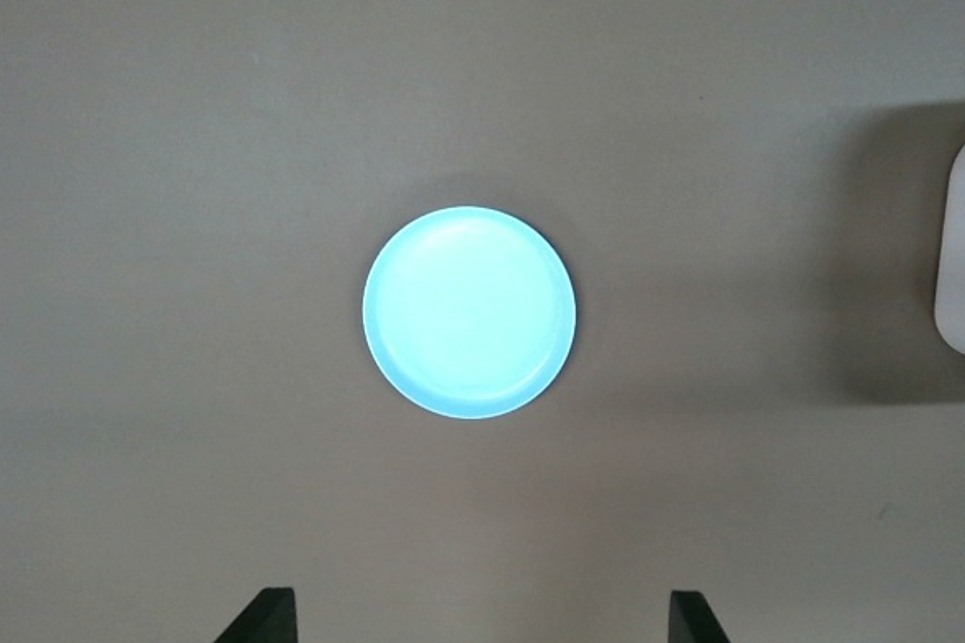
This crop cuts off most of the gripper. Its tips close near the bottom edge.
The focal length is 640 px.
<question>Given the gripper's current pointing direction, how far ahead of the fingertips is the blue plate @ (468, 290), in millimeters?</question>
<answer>408 mm</answer>
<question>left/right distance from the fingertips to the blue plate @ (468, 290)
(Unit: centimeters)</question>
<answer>left 3.8 cm</answer>
